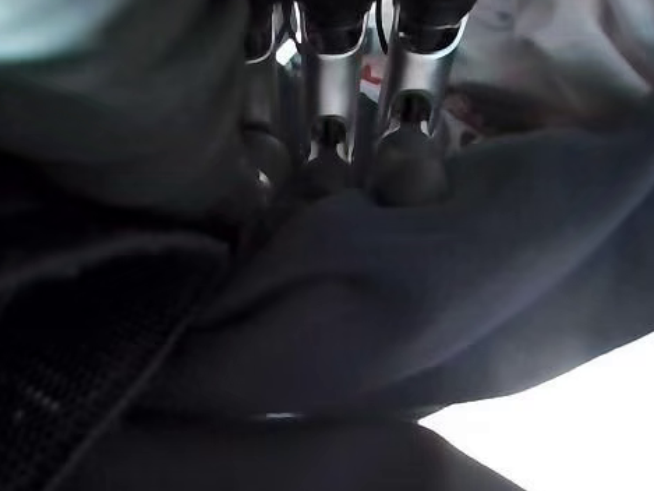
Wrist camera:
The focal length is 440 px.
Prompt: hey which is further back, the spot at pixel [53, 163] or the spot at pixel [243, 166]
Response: the spot at pixel [243, 166]

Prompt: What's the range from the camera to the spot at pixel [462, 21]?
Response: about 9.1 centimetres

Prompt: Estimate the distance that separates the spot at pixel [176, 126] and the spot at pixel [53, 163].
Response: about 1.8 centimetres

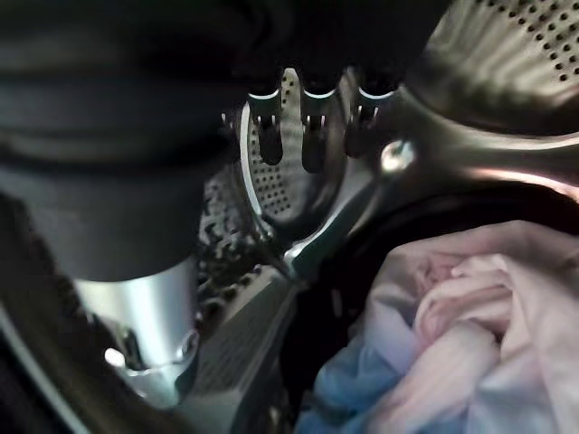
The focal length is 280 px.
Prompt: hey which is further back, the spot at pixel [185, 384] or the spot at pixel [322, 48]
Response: the spot at pixel [185, 384]

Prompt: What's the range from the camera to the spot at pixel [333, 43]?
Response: about 6.6 centimetres

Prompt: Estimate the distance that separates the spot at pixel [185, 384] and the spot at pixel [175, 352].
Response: about 1.5 centimetres

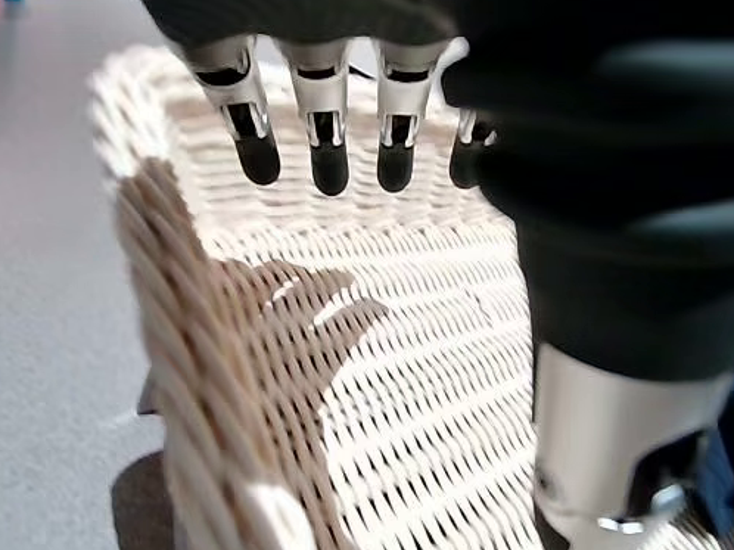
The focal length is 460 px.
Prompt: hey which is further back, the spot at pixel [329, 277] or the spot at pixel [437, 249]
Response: the spot at pixel [437, 249]

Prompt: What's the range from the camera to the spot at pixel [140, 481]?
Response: about 15.4 centimetres

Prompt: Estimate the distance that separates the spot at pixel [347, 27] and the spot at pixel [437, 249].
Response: about 17.4 centimetres

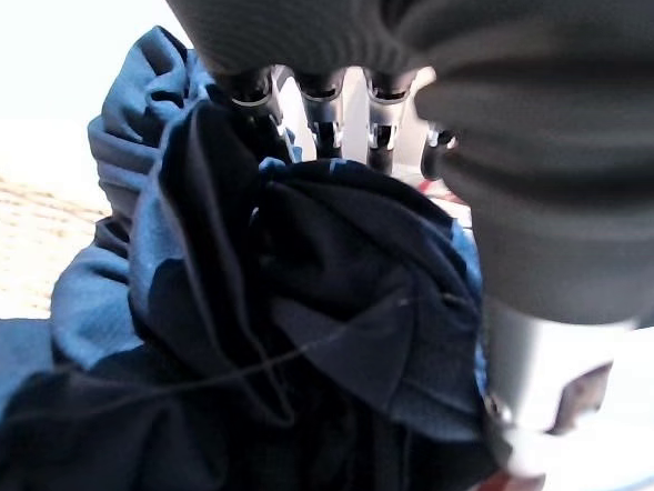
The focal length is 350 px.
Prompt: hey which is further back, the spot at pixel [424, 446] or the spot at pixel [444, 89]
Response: the spot at pixel [424, 446]

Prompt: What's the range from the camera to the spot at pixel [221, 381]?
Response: about 10.4 centimetres

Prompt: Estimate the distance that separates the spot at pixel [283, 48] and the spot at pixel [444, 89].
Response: about 3.8 centimetres

